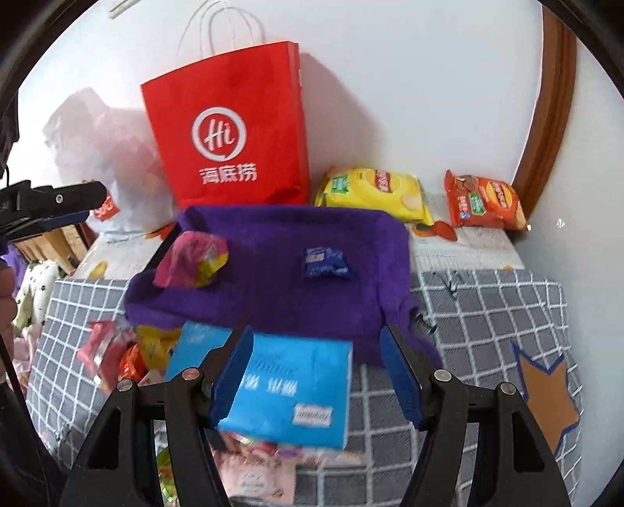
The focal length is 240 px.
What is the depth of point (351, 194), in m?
0.36
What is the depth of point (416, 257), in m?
0.32
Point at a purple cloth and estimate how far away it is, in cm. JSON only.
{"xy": [261, 289], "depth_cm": 28.6}
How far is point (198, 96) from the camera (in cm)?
23.3
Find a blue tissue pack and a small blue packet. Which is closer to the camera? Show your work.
Blue tissue pack: pixel (293, 391), depth ~ 15.6 cm
Small blue packet: pixel (321, 261), depth ~ 29.2 cm
Compare the depths: 15.6 < 29.2
Closer: blue tissue pack
